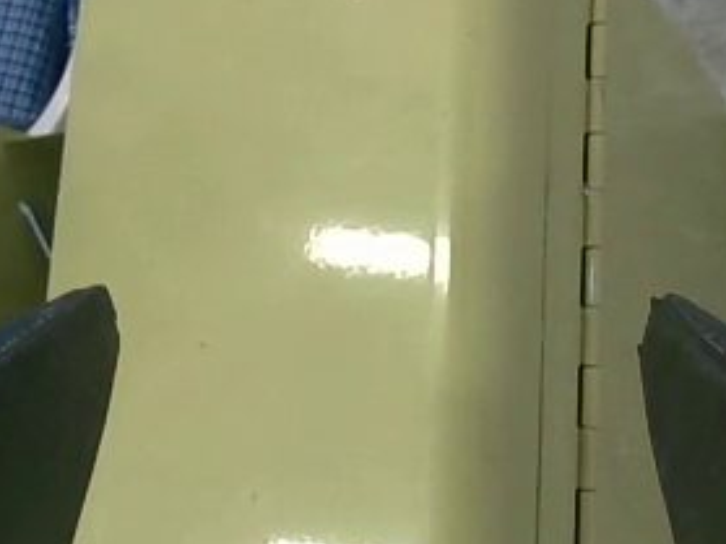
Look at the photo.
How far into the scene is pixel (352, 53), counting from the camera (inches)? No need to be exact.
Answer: Around 9 in.
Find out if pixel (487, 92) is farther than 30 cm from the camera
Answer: Nope.
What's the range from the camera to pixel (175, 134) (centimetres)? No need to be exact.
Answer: Around 26 cm.
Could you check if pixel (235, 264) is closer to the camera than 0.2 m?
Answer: Nope.
